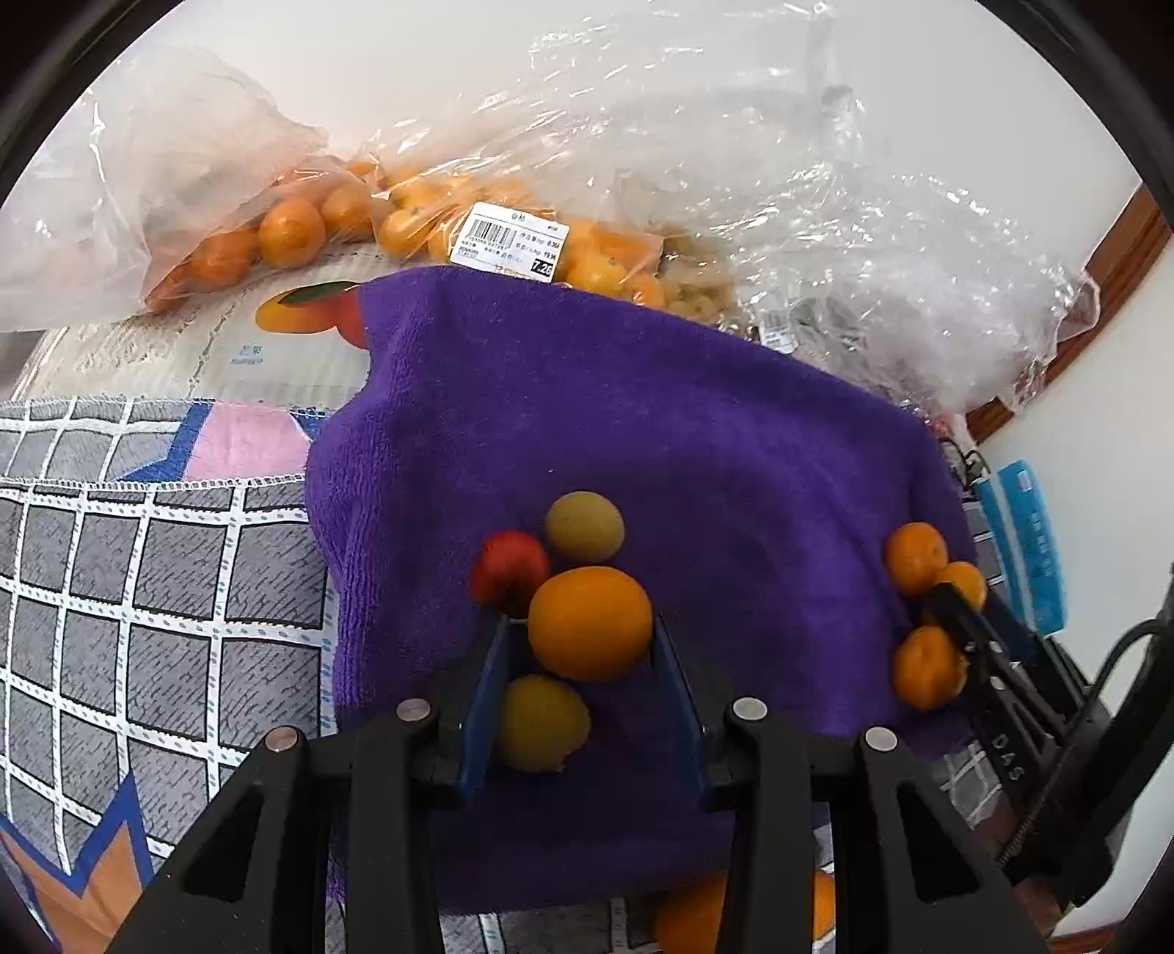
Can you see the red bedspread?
no
What's the depth to the yellow-green fruit at (540, 723)? Roughly is fine. Don't use digits.
ten centimetres
Please tell me the depth of the red fruit as seen from the camera. Roughly is fine. Don't use digits.
twelve centimetres
Camera distance of the purple towel at (661, 441)? Roughly is fine. Don't use digits.
nineteen centimetres
the orange fruit at (589, 622), width
Roughly is fine. Don't use digits.
three centimetres
